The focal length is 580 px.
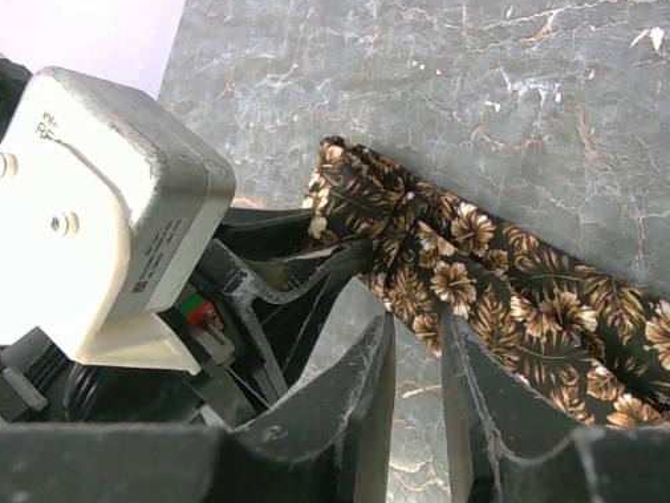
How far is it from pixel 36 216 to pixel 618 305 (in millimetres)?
169

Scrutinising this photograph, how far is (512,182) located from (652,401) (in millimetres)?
104

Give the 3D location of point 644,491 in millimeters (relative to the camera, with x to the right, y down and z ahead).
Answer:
(17, 13, 29)

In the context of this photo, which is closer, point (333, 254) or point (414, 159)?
point (333, 254)

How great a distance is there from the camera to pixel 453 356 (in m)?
0.11

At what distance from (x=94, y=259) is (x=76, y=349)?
0.02 metres

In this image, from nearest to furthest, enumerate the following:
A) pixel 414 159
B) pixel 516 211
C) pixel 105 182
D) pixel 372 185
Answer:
pixel 105 182 → pixel 516 211 → pixel 372 185 → pixel 414 159

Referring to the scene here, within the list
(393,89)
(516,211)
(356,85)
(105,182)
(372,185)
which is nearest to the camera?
(105,182)

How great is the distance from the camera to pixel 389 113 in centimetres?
30.9

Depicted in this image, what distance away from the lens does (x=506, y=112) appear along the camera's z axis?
0.796 ft

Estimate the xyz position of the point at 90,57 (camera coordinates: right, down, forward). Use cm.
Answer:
(-25.0, -20.2, 64.6)

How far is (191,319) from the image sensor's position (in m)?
0.17

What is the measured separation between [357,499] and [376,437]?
0.92 inches

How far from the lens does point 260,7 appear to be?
45.9 centimetres

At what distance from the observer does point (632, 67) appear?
0.20 m

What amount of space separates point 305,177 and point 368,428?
0.956 ft

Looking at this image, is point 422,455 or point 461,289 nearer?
point 461,289

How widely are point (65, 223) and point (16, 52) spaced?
0.59m

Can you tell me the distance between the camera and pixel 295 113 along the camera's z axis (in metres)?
0.39

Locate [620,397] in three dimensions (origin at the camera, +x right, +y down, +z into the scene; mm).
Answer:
(92, 47, 172)

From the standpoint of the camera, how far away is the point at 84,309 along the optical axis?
12.0 centimetres

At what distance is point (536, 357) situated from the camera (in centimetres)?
20.1

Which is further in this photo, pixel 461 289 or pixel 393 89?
pixel 393 89
